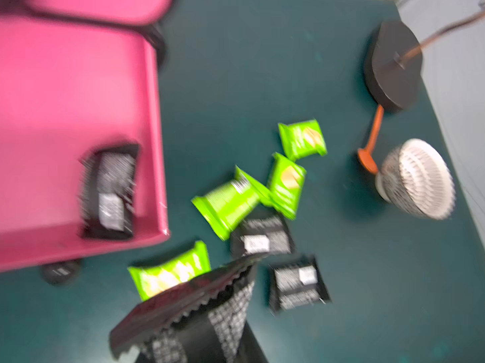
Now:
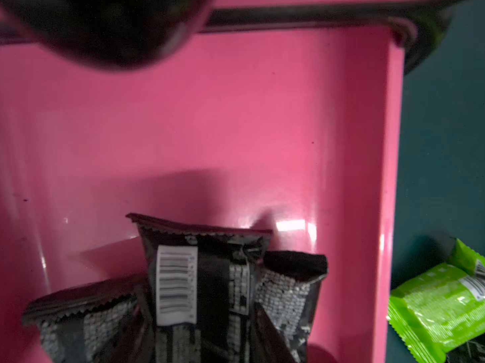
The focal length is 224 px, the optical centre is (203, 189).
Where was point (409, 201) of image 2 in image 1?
[218, 149]
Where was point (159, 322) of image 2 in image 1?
moved
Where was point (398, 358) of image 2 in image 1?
[208, 236]
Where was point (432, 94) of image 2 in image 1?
[233, 91]
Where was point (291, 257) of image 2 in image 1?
[113, 145]
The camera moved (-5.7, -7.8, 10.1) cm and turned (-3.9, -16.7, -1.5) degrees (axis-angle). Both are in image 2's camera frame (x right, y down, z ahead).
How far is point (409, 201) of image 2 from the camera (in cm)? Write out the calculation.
In image 1: (218, 149)
Lens distortion: small
Without the rotation = (218, 149) rotated by (3.9, 16.7, 1.5) degrees = (289, 131)
Shift in x = 289 - 409 = -120 px
Pixels from centre = 289 - 203 = 86 px
Depth = (focal length * move right - pixels from centre * move ahead) / shift = (224 * (-5.7) - 86 * 10.1) / (-120) = (-1276.8 - 868.6) / (-120) = -2145.4 / (-120) = 17.9 cm
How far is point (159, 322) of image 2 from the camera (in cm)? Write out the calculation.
In image 1: it moved, so can't triangulate
Depth ~ 7.8 cm
